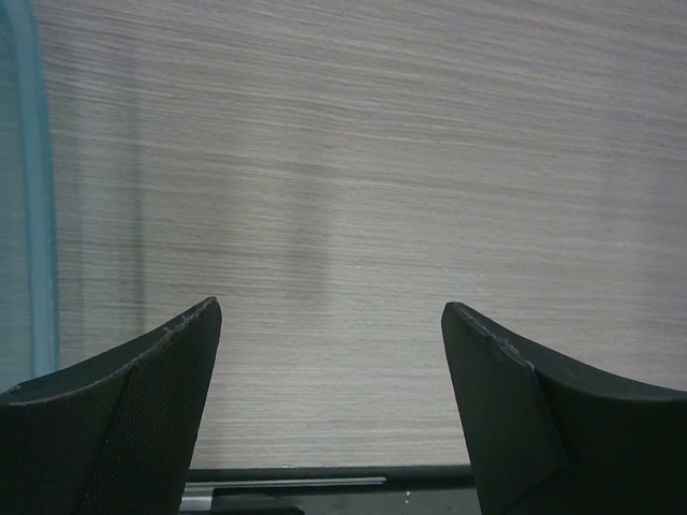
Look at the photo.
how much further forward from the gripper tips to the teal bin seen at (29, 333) ~0.060 m.
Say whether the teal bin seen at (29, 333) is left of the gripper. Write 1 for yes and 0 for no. 1
